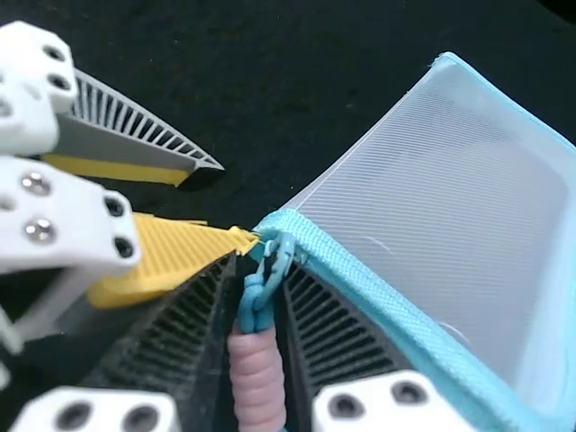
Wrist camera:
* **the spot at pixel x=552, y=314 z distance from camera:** 9 inches
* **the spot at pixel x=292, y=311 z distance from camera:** 4 inches
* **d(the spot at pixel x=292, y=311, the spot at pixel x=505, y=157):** 10 inches
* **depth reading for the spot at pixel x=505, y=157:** 12 inches
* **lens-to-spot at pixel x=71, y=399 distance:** 3 inches
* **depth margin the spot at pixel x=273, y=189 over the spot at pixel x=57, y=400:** 7 inches
